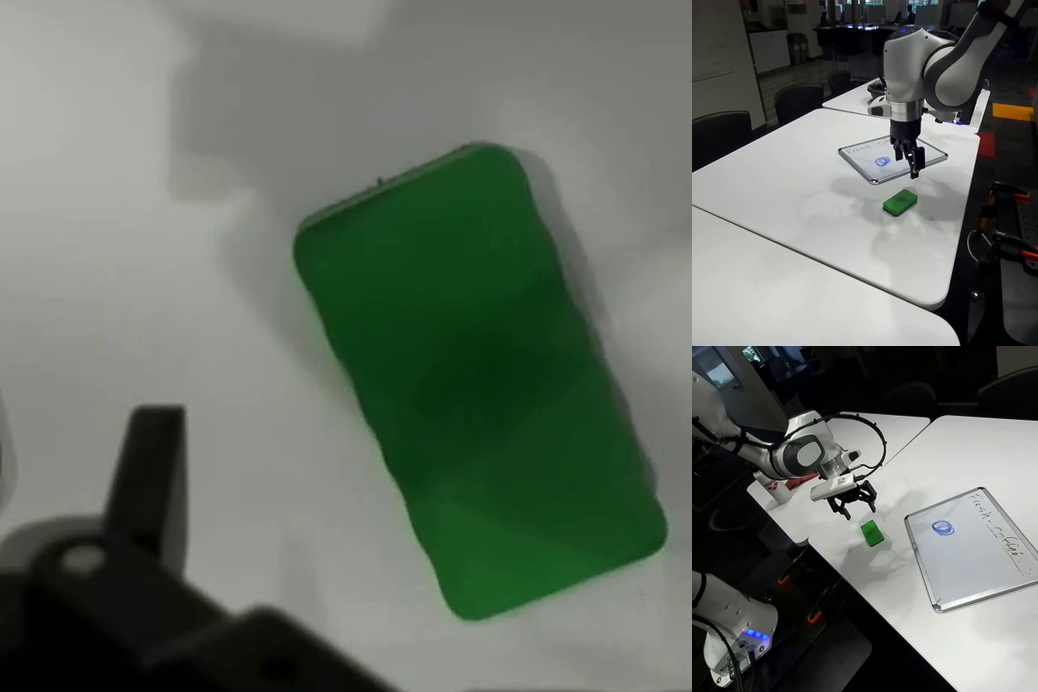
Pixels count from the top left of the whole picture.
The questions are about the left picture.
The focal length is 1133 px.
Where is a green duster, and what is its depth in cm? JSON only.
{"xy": [484, 382], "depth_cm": 25.9}
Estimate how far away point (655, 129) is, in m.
0.261
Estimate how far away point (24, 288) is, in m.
0.276
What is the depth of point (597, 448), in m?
0.261
